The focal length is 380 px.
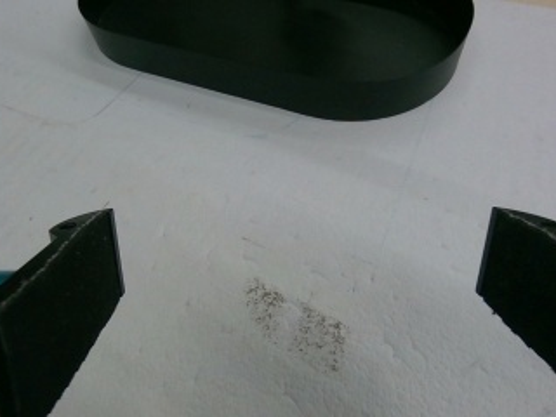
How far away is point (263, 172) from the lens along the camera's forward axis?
21.8 cm

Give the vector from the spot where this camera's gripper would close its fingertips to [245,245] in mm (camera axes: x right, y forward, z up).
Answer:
(-19, 79, -10)

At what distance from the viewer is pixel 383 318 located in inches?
6.61

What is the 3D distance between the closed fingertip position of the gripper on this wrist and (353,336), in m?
0.075

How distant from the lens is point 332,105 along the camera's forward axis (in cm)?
23.1

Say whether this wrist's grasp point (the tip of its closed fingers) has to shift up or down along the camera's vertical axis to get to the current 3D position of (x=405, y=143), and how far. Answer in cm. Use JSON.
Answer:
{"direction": "up", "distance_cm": 4.7}

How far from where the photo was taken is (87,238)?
7.8 centimetres

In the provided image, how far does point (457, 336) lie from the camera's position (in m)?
0.162

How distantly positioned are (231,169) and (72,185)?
0.315 ft

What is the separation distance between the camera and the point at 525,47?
0.271m

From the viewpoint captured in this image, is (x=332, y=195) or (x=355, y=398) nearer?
(x=355, y=398)

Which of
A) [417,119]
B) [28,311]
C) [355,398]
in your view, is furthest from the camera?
[417,119]

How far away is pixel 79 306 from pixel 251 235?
0.124 meters

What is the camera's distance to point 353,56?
0.273 metres

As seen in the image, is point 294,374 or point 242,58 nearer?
point 294,374

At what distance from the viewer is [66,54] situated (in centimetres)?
29.3

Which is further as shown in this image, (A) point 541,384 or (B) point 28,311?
(A) point 541,384

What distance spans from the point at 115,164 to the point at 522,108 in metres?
0.251

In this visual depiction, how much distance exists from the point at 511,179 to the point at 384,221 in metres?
0.074

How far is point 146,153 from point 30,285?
18.1 centimetres

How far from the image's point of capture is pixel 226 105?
0.825ft

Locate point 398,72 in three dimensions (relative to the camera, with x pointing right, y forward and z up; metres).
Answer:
(0.082, 0.260, 0.093)

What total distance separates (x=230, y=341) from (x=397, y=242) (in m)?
0.093

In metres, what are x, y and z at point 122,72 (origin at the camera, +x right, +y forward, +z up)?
(-0.117, 0.278, 0.103)

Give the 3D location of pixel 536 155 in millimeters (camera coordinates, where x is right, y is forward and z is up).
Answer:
(143, 216, 29)

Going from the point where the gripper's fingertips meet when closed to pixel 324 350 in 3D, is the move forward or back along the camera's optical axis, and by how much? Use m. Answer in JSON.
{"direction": "forward", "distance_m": 0.048}

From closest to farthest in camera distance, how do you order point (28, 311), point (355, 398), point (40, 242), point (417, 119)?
1. point (28, 311)
2. point (355, 398)
3. point (40, 242)
4. point (417, 119)
